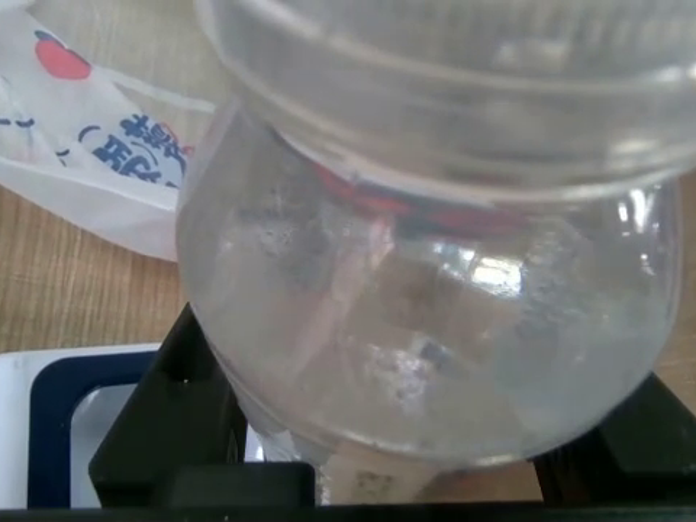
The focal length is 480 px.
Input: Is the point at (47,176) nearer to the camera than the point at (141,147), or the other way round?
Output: Comparing how far the point at (141,147) and the point at (47,176) are from the camera, the nearer is the point at (47,176).
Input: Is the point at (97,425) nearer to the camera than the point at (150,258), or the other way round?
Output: Comparing how far the point at (150,258) and the point at (97,425) are from the camera, the nearer is the point at (97,425).
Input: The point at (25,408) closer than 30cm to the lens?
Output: Yes
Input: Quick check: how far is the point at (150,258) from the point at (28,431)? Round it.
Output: The distance of the point at (150,258) from the point at (28,431) is about 12cm.
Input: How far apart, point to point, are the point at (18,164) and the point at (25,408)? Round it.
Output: The vector from the point at (18,164) to the point at (25,408) has a length of 8cm.
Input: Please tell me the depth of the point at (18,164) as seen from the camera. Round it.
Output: Relative to the camera, the point at (18,164) sits at a depth of 16cm.
